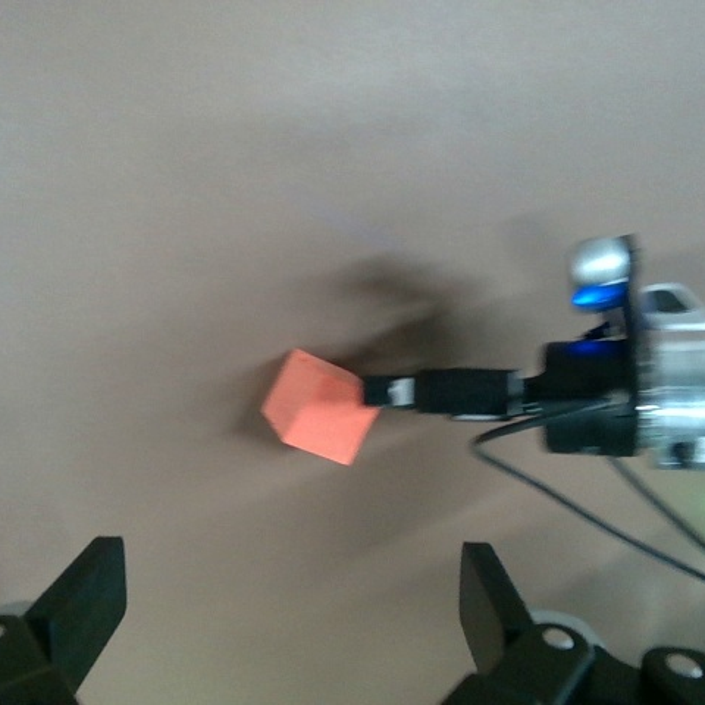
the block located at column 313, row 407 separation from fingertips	25 centimetres.
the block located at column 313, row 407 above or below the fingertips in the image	Above.
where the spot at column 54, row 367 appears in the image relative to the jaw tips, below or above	Above.
